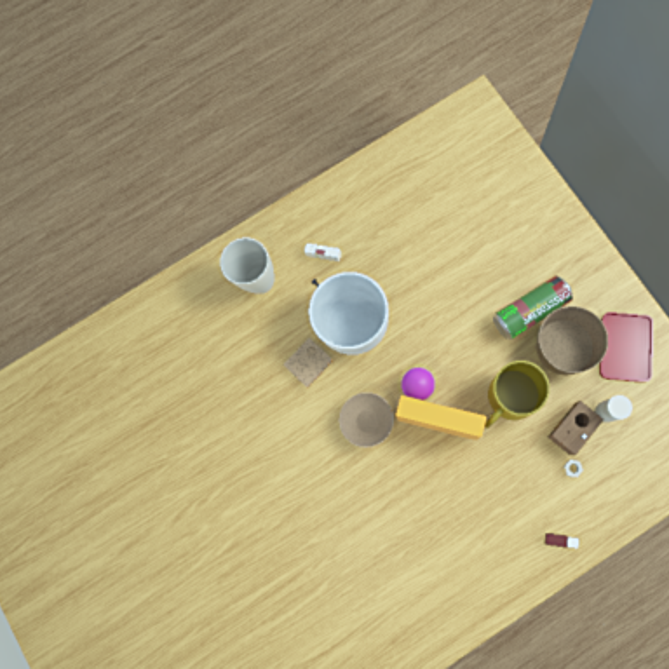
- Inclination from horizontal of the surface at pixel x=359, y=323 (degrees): 0
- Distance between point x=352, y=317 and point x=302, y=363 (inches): 5
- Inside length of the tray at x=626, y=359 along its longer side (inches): 4
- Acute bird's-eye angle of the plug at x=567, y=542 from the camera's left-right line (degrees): 9
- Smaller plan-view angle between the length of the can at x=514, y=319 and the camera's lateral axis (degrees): 31
